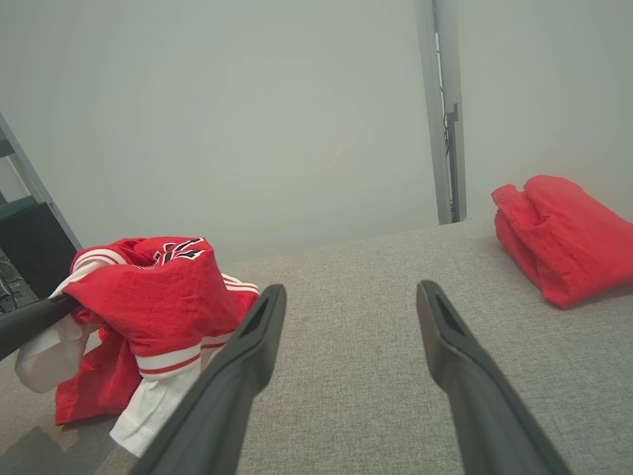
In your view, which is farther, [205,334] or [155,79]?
[155,79]

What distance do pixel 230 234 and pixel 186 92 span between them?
0.326m

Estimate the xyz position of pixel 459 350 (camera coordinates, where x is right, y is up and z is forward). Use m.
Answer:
(0.034, -0.027, 0.072)

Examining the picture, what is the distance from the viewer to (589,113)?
627 millimetres

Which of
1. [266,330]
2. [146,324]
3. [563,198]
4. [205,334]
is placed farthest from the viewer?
[563,198]

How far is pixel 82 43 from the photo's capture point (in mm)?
721

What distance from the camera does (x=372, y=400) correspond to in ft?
0.717

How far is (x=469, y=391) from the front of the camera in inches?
2.50

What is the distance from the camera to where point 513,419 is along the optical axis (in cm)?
5.5

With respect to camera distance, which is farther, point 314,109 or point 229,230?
point 229,230

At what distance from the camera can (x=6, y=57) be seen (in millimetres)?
752

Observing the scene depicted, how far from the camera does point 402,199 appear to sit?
0.756m

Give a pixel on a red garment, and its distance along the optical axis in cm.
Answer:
[577,237], 25.4 cm

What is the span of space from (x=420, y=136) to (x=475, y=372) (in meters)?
0.704

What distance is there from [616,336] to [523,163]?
0.586 metres

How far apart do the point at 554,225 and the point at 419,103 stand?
0.488 m

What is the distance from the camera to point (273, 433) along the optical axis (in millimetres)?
219

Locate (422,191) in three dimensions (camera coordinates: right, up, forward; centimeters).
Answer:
(24.6, 10.6, 74.2)
